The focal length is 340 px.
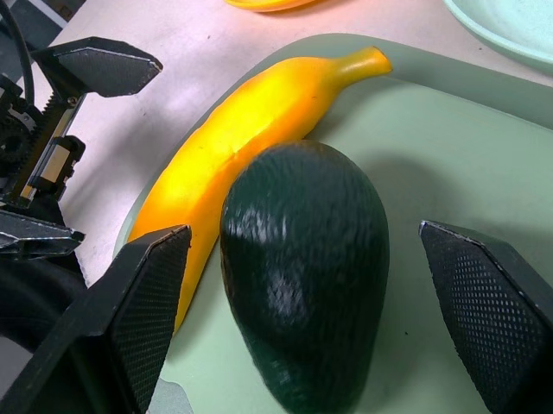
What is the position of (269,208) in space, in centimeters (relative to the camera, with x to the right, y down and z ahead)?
(-0.1, 0.0, 9.3)

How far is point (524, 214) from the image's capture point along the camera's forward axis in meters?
0.107

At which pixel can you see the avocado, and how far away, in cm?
(302, 276), 8.4 cm

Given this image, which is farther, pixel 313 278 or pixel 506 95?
pixel 506 95

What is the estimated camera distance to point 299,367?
3.31 inches

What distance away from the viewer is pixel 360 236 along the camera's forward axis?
0.304ft

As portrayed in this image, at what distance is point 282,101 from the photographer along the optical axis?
0.144 meters

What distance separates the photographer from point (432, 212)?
0.119m

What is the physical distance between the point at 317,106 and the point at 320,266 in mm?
85

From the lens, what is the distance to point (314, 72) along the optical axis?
14.5cm

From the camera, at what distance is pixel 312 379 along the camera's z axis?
84 millimetres

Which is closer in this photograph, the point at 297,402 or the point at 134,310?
the point at 134,310

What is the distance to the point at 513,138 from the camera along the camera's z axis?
0.117 m

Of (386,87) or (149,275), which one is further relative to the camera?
(386,87)

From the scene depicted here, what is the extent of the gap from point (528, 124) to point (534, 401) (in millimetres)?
94

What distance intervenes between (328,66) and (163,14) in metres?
0.268

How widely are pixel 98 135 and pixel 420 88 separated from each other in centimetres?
27.3

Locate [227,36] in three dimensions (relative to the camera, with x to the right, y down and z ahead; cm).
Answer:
(-3.4, -12.9, 25.6)
